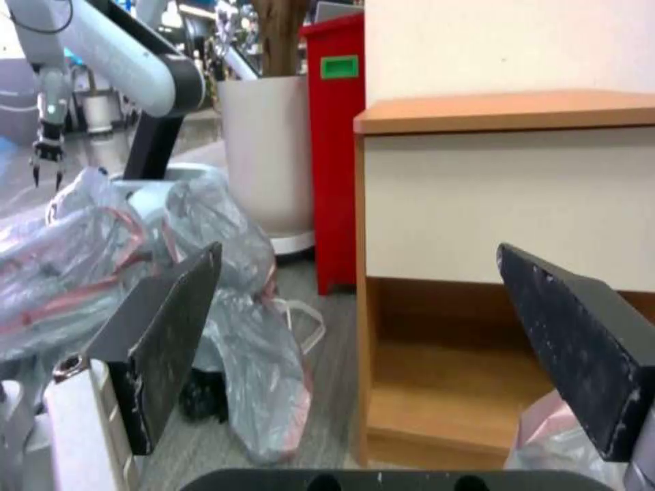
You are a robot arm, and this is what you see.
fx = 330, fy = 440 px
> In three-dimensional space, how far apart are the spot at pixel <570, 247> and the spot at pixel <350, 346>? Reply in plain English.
My estimate is 51 cm.
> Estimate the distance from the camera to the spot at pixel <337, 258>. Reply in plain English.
Close to 97 cm.
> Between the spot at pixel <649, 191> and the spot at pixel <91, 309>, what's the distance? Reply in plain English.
They're about 80 cm apart.
